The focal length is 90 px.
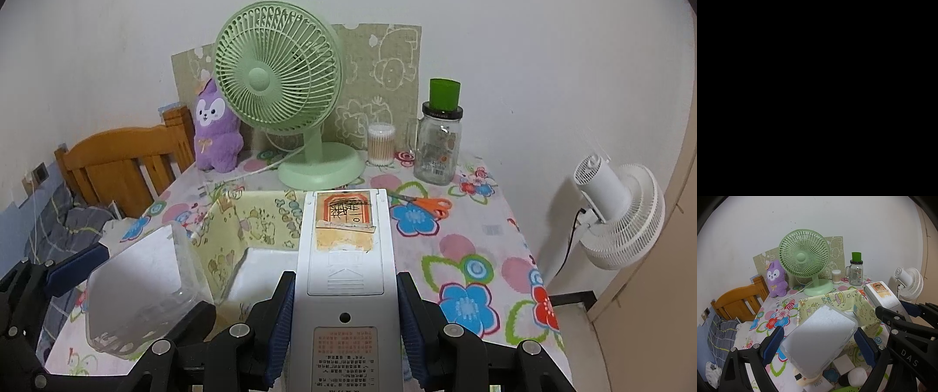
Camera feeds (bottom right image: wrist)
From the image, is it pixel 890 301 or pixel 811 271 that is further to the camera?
pixel 811 271

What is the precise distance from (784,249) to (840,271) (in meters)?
0.34

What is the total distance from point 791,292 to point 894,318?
1.758ft

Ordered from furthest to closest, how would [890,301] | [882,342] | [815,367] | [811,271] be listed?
[811,271]
[882,342]
[890,301]
[815,367]

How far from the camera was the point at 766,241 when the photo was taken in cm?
41.9

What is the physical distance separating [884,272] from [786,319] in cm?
78.4

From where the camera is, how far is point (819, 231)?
1.404 ft

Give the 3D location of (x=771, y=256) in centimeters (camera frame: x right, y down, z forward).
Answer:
(-29.7, -28.2, 48.5)

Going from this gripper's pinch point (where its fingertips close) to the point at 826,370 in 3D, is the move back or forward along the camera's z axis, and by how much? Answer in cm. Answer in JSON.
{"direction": "forward", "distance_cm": 6.2}

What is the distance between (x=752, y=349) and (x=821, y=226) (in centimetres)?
59.6

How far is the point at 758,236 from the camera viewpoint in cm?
38.4

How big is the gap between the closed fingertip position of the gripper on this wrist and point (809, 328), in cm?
2.9

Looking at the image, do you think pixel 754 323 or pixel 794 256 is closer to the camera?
pixel 794 256

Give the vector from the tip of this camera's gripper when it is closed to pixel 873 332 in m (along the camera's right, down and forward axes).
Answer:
(0.136, 0.041, 0.059)

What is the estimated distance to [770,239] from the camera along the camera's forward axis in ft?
1.37

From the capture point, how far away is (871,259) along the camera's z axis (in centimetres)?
54.2

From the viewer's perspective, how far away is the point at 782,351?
0.286ft

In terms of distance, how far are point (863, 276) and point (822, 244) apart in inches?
16.77

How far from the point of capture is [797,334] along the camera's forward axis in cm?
10.0

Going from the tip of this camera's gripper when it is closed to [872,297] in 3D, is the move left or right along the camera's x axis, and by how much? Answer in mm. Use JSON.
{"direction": "right", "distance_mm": 87}

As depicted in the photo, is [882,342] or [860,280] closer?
[882,342]

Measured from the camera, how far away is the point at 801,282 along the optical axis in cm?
61.0

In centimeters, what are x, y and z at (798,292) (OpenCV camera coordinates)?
(-11.3, -5.2, 53.1)

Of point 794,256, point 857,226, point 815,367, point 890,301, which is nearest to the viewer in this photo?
point 815,367

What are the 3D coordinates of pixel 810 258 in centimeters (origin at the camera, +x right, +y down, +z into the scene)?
(-2.7, -16.3, 32.2)

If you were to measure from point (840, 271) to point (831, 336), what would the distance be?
1.586ft

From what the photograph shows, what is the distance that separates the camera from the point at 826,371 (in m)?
0.19
